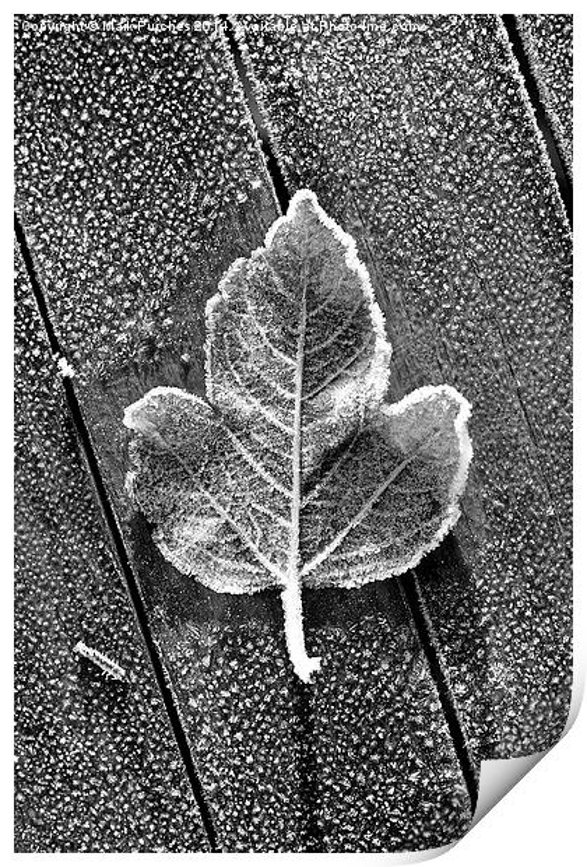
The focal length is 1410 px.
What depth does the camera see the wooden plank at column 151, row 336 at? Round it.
36 centimeters
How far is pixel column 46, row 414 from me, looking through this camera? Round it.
36 centimeters
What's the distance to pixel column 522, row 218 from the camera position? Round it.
36 centimeters
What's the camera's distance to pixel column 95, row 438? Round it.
36 centimeters
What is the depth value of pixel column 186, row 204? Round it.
36 centimeters
